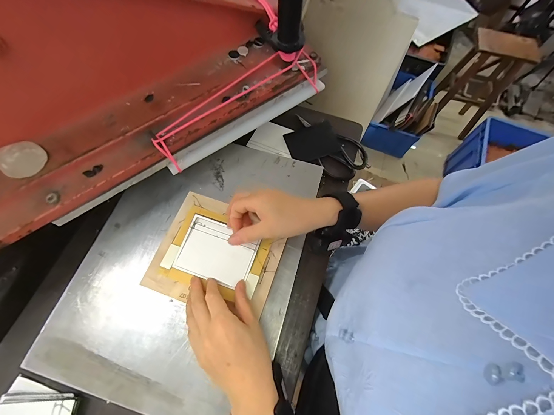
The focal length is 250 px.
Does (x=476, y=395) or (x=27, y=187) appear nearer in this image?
(x=476, y=395)

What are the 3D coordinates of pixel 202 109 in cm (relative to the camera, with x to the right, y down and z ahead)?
(-11.3, -14.8, 37.2)

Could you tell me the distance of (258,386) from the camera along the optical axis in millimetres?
258

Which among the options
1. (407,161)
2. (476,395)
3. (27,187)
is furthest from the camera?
(407,161)

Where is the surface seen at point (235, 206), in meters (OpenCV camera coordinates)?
(-0.057, -0.002, 0.337)

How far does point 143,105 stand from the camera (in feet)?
1.17

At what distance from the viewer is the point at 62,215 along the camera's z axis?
32.4cm

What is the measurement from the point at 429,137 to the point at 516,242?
1.96m

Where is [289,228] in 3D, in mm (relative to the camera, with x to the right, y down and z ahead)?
(16, 27, 315)

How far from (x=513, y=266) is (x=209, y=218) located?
13.39 inches

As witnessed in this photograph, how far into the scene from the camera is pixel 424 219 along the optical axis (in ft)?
0.84

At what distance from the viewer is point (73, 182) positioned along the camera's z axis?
32.6cm

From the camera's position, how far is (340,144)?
1.655ft

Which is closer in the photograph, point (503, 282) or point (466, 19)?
point (503, 282)

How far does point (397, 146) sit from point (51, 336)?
1.83m

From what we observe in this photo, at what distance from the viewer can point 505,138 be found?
1492 millimetres

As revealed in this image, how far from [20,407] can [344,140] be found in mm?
638

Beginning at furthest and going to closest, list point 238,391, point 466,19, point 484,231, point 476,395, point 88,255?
point 466,19, point 88,255, point 238,391, point 484,231, point 476,395

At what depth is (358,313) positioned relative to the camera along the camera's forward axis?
261 millimetres

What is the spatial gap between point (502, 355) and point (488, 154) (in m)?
1.89

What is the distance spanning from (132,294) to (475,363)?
40.3 centimetres

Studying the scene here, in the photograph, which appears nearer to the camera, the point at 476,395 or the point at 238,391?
the point at 476,395

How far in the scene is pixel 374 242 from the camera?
0.937ft
